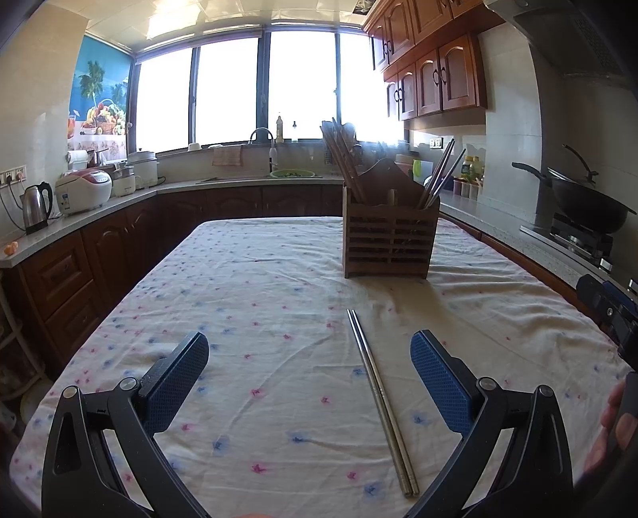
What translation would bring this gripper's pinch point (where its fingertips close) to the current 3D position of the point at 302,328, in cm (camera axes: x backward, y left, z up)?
(-13.5, 0.5, -3.8)

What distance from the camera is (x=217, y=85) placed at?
5.517 feet

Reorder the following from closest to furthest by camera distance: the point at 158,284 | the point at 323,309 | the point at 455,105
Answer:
the point at 323,309 → the point at 158,284 → the point at 455,105

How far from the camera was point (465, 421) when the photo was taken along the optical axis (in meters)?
0.053

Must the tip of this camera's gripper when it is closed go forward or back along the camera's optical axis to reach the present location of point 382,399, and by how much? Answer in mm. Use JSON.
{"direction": "forward", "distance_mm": 43}

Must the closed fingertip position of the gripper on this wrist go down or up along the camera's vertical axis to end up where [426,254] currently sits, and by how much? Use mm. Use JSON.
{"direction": "up", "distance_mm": 46}

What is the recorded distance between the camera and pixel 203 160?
1.772 metres

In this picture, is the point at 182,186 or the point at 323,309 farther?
the point at 182,186

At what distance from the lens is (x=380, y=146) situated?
1685 millimetres

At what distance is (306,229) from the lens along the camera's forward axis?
1.975 feet

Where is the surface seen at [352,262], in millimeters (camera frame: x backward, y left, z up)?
(-370, -69, -2)

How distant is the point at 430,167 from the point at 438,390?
1487 mm

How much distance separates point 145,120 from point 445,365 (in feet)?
8.765

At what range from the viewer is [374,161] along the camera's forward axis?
1714mm

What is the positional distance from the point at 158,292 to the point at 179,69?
95.13 inches

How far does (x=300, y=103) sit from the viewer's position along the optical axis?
1809 millimetres

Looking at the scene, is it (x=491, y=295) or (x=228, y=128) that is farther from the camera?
(x=228, y=128)

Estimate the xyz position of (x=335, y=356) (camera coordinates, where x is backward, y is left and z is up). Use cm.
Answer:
(-22.3, -2.7, -9.1)

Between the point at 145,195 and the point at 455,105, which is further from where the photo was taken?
the point at 145,195

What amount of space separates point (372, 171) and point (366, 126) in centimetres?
190.4

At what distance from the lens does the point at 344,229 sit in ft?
1.208

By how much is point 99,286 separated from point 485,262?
137.4cm

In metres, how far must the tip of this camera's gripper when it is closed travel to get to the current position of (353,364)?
0.111

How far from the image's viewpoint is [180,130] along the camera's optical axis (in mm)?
1800

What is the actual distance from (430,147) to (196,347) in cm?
206.2

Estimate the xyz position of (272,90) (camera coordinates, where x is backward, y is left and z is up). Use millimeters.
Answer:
(-1748, 295, 1482)

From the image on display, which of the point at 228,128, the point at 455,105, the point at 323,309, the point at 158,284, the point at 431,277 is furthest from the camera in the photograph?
the point at 228,128
